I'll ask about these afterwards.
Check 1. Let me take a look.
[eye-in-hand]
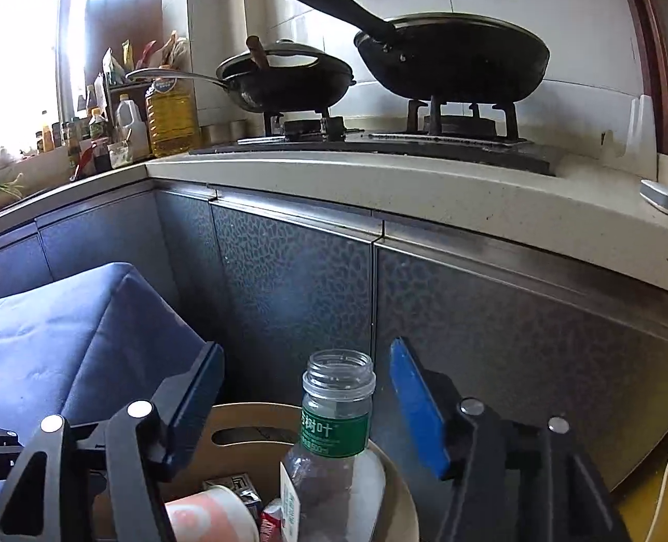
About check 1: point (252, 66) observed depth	52.4 centimeters
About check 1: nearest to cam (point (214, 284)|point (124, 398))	point (124, 398)
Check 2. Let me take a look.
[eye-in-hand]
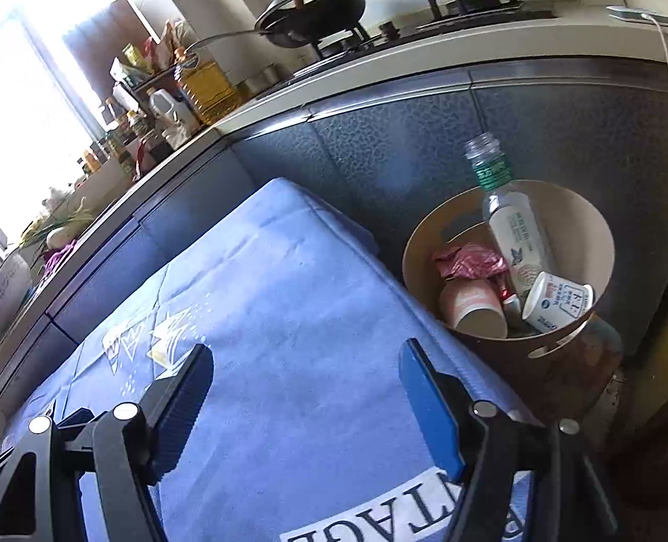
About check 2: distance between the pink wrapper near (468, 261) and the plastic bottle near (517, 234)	6.1 centimeters
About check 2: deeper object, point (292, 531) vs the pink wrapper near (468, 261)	the pink wrapper near (468, 261)
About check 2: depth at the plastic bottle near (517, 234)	28.6 centimeters
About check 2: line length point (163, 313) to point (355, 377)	28.7 centimeters
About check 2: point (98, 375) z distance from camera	36.2 centimeters
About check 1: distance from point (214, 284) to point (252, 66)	48.4 centimeters
